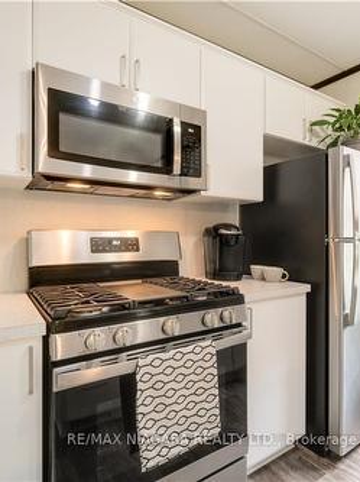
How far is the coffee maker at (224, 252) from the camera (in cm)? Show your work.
Endpoints: (224, 222), (224, 281)
True size ≈ 35.4 cm
Apparent size = 281 − 222 = 59 px
Focal length ≈ 320 px
Distance = focal length × true size ÷ apparent size = 320 × 35.4 ÷ 59 = 192.0 cm
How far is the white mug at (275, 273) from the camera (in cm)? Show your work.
Endpoints: (262, 274), (289, 274)
True size ≈ 15.9 cm
Apparent size = 289 − 262 = 27 px
Distance = focal length × true size ÷ apparent size = 320 × 15.9 ÷ 27 = 188.4 cm
